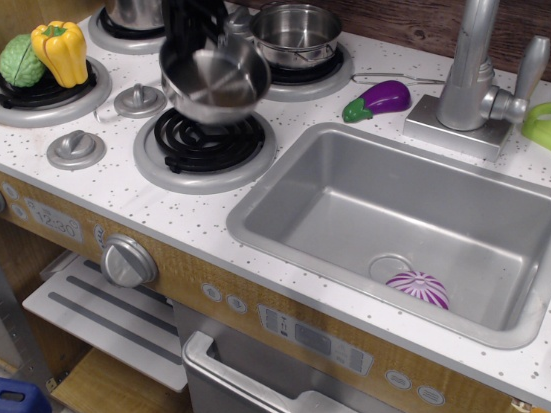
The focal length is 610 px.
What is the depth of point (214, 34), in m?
0.496
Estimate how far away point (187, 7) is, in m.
0.503
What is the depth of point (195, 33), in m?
0.533
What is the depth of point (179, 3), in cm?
51.7
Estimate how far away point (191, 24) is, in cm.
51.0
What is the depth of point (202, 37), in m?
0.540
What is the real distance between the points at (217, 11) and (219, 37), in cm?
2.3
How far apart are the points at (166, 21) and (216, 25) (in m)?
0.062
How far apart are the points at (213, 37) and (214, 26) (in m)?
0.009
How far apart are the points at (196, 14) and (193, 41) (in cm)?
3.6
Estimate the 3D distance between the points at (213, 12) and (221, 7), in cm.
0.9
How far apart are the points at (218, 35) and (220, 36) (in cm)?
0.3
